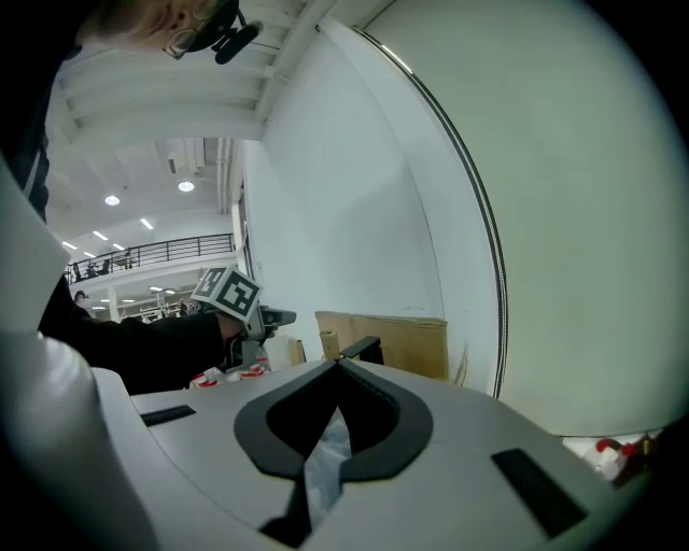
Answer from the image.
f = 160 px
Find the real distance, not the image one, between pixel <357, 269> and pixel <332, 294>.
About 0.199m, straight-line.
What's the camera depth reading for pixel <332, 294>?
Depth: 0.674m.
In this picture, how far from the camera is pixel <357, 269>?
0.528m from the camera.
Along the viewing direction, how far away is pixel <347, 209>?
About 0.527m.
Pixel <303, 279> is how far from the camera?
Around 0.888m.
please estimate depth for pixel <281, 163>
0.935m or so.
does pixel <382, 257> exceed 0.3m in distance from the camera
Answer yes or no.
yes
